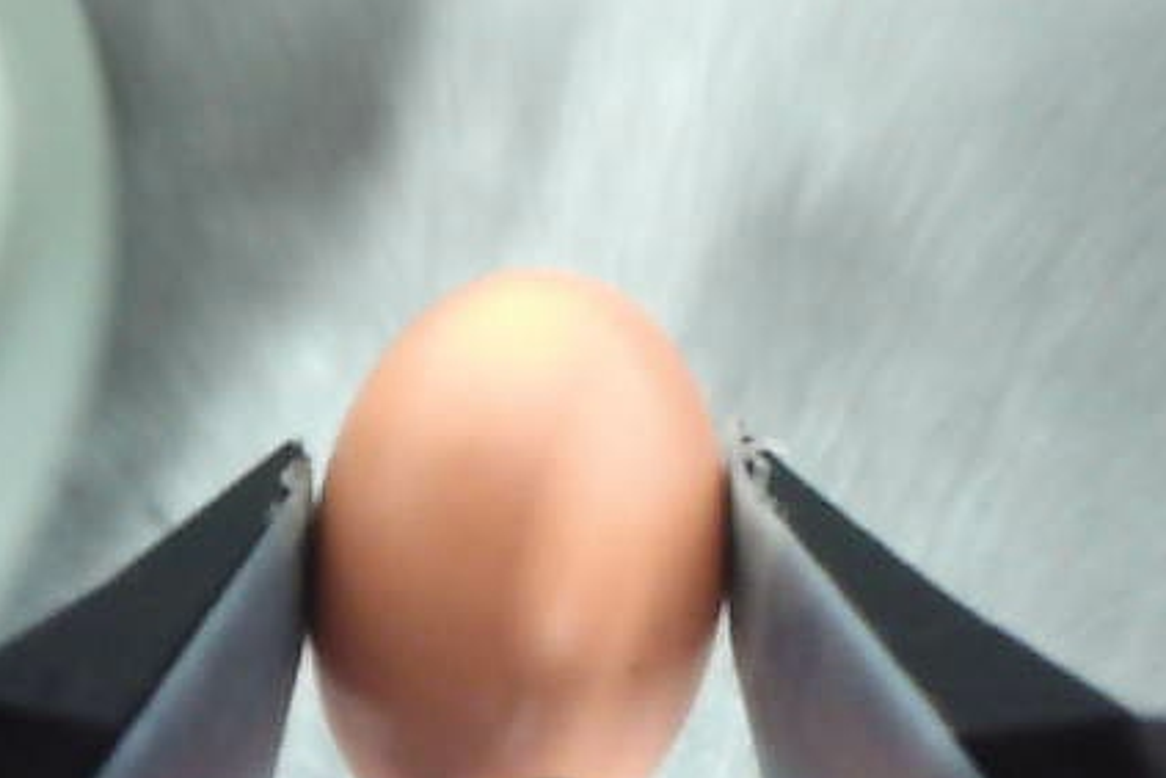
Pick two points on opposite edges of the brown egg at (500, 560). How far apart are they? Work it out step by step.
True size: about 3.9 cm
Opposite edges: (315, 560), (723, 560)
Apparent size = 723 - 315 = 408 px
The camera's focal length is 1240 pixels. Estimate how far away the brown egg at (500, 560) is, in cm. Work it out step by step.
Depth = focal length * true size / apparent size = 1240 * 3.9 / 408 = 11.9 cm
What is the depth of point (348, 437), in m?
0.12
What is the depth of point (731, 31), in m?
0.25
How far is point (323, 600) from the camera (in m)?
0.12
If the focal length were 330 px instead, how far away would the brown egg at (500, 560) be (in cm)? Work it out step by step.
Depth = focal length * true size / apparent size = 330 * 3.9 / 408 = 3.2 cm
